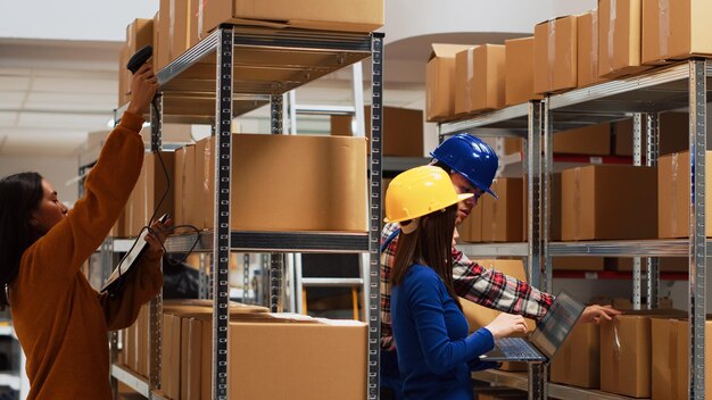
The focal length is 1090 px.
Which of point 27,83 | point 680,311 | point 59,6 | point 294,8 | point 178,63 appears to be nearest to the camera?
point 294,8

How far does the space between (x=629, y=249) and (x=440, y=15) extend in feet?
11.3

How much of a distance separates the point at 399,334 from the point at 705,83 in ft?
4.41

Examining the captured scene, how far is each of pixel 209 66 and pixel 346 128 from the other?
381 centimetres

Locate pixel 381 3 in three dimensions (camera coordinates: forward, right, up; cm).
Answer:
(307, 7, 55)

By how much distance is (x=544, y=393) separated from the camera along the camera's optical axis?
4.62m

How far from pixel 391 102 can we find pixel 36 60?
646 centimetres

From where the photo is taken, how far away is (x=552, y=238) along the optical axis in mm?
4734

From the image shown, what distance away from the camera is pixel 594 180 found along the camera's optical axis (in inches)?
173

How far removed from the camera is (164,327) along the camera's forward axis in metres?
4.22

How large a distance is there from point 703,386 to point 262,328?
5.01 feet

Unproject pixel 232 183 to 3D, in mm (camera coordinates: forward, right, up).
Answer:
(3162, -358, 48)

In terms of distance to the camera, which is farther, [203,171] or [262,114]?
[262,114]

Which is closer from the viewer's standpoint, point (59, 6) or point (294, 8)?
point (294, 8)

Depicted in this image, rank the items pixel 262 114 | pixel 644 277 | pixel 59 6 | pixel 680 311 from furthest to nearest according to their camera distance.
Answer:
pixel 262 114
pixel 59 6
pixel 644 277
pixel 680 311

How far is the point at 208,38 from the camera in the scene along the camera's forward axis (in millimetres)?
3219

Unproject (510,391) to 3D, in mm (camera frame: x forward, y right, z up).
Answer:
(5133, 725, -902)

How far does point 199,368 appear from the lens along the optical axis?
11.7ft

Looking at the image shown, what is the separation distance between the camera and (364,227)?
3244 mm

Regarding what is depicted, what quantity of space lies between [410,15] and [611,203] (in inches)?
127

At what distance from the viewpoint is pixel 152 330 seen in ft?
14.5

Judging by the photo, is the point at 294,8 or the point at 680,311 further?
the point at 680,311

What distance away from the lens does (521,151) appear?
21.7 feet
